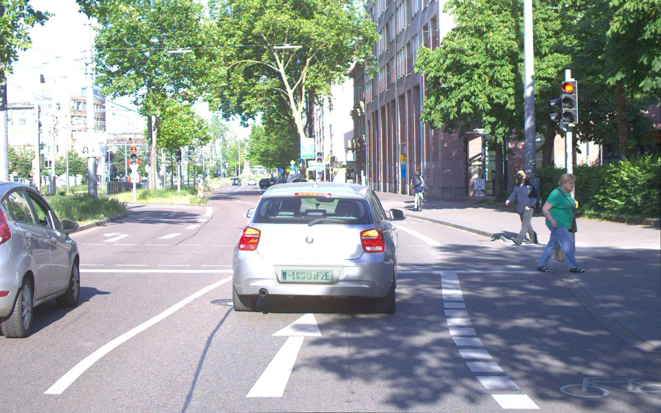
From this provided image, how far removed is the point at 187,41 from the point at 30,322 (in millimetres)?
58298

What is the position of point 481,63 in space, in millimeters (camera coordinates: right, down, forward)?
(5648, -5087, 43370)

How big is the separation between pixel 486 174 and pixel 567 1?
29507 mm

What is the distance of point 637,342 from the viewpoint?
1108 cm

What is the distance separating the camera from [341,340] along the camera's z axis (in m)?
11.1

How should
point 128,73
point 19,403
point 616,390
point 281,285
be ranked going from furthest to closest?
point 128,73, point 281,285, point 616,390, point 19,403

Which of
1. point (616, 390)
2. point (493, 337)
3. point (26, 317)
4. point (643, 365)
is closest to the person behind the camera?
point (616, 390)

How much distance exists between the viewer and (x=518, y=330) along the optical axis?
11.7 meters

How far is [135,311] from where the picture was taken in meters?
13.2

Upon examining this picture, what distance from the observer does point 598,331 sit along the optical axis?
38.9 ft

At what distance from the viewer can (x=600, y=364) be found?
32.2 ft

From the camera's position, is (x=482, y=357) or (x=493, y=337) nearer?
(x=482, y=357)

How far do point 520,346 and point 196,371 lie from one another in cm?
312

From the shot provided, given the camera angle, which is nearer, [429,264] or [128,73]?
[429,264]

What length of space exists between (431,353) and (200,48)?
58.6 m

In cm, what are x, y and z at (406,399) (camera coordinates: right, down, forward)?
(55, 138, 832)

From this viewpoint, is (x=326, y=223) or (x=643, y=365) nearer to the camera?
(x=643, y=365)

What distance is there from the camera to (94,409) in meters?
7.82

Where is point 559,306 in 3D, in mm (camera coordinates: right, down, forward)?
(2691, 1210, 13746)

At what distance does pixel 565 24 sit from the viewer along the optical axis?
4365 centimetres

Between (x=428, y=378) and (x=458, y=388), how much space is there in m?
0.38

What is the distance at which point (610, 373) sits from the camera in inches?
370

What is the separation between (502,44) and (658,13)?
48.9ft
